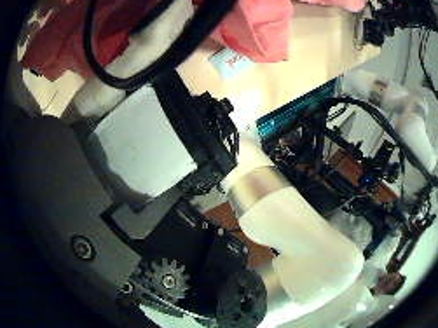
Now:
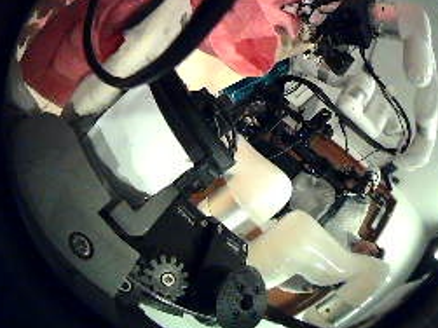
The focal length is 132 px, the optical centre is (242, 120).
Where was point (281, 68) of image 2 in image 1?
[326, 90]
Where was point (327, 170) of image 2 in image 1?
[368, 208]
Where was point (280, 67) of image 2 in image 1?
[325, 88]
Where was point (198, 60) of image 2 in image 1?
[233, 74]
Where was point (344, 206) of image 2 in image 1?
[380, 247]
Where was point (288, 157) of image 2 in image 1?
[325, 191]
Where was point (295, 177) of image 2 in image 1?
[333, 214]
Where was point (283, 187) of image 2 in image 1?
[355, 263]
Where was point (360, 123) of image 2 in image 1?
[417, 150]
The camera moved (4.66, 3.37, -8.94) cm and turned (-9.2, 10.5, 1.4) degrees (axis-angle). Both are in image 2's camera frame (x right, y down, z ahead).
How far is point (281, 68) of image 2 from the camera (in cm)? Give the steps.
Match in image 1: (326, 90)
Lens distortion: too large to triangulate
Depth by eye ~ 49.4 cm
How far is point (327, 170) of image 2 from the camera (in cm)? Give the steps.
Match in image 1: (368, 208)
Lens distortion: too large to triangulate
Depth by eye ~ 61.7 cm
